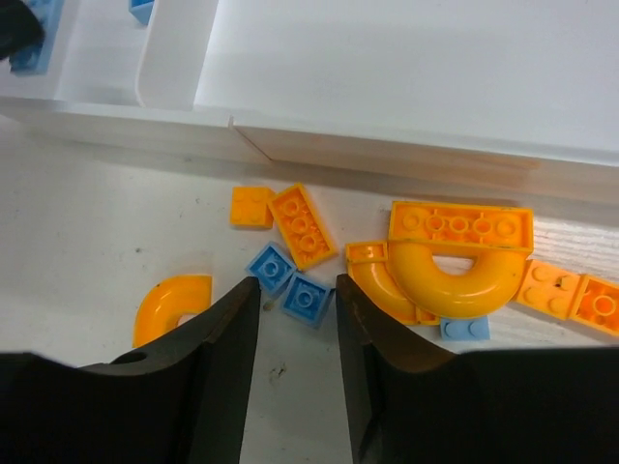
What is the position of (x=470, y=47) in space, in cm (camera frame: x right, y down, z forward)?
(6.3, -7.4, 15.0)

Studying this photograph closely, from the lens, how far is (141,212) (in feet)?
0.599

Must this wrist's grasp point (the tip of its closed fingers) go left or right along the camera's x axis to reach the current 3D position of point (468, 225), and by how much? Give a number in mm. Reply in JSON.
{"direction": "right", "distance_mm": 62}

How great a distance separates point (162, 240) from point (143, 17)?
0.114 meters

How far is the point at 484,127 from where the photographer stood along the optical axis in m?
0.145

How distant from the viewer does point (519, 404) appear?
0.031 meters

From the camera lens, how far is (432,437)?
0.044 metres

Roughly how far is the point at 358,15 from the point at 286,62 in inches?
1.43

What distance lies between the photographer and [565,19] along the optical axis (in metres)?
0.142

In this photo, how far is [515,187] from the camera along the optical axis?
5.36 inches

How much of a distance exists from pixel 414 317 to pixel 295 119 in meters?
0.095

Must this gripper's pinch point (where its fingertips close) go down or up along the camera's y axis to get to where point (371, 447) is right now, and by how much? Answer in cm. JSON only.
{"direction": "down", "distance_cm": 2.0}

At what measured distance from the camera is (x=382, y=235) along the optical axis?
0.152 meters

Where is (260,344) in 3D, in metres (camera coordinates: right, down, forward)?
(-0.021, 0.046, 0.159)

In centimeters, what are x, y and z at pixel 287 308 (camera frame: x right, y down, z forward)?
(-0.9, 2.9, 15.2)

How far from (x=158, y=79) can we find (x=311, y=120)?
0.064 meters

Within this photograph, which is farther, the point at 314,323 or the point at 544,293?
the point at 314,323

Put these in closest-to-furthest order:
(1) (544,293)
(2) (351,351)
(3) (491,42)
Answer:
(2) (351,351) → (1) (544,293) → (3) (491,42)

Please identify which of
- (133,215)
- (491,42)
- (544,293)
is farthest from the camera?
(133,215)

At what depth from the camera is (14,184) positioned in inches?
8.10

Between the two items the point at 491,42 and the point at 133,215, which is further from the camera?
the point at 133,215

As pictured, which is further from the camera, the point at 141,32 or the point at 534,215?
the point at 141,32

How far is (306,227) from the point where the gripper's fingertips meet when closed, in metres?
0.022

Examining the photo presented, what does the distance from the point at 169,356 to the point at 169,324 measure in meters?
0.099

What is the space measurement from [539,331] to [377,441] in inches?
3.81

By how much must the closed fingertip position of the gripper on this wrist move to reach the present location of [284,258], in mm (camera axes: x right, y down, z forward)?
(-6, -10, 6)

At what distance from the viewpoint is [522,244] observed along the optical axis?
13.0cm
